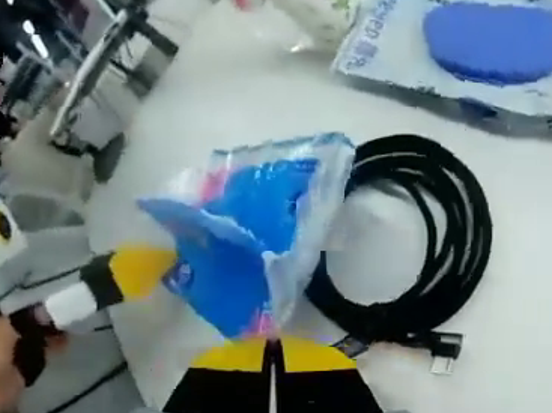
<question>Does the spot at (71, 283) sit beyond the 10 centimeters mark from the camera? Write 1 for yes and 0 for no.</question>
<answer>1</answer>
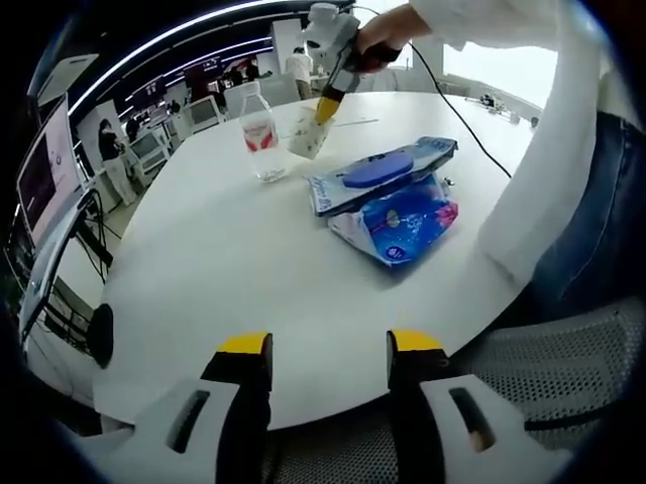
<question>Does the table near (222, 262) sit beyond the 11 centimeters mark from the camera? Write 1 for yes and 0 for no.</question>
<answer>1</answer>
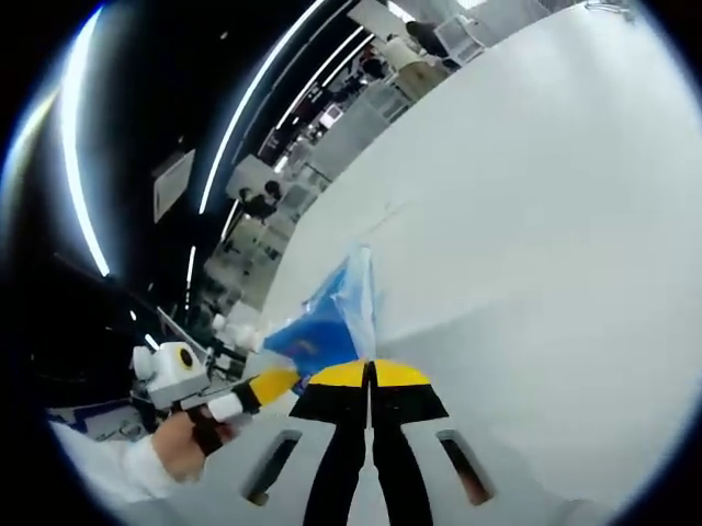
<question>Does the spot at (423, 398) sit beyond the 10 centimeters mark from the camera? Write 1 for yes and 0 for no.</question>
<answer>0</answer>
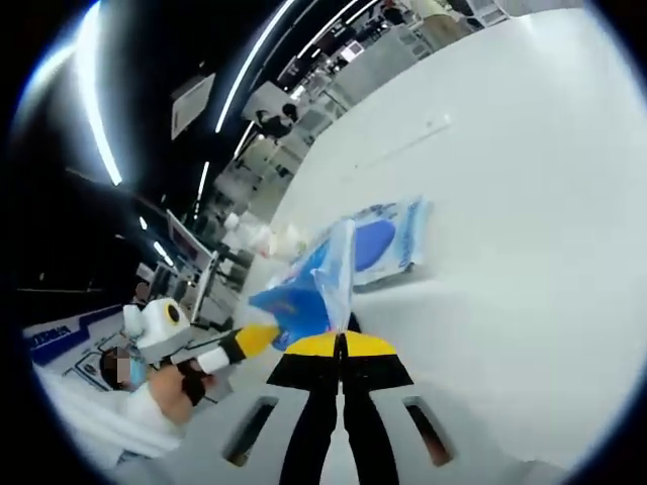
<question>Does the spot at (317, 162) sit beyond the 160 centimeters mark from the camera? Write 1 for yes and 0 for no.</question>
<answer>0</answer>
